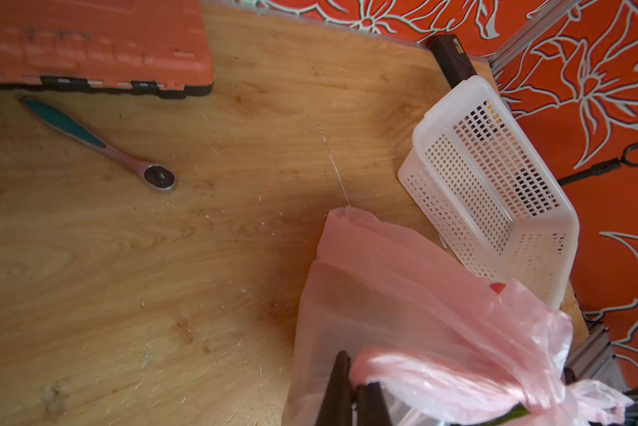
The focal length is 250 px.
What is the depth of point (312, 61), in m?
0.439
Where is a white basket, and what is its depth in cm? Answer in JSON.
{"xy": [475, 177], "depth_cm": 55.4}
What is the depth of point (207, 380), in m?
0.269
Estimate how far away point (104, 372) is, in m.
0.237
